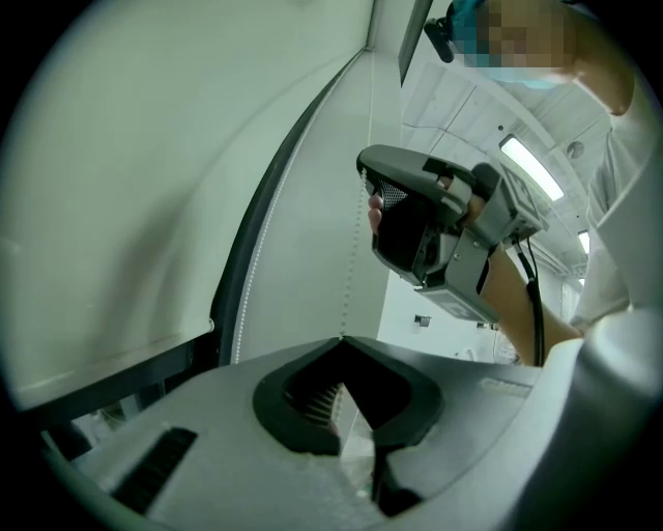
I want to know how far point [267, 296] is from the camera.
About 23.1 cm.
What's the spatial distance between point [265, 217] and point [311, 188]?
About 9.6 cm.
Is point [286, 367] at a shallower depth than point [328, 333]? Write 1 for yes and 0 for no.
1
Could you tell me how far apart point [286, 367] and point [328, 333] really are?
About 16.9 cm.
How far from the camera would you say point [292, 214] is?
About 25.4 cm.
camera to point [299, 213] distance pls
About 25.5 cm.
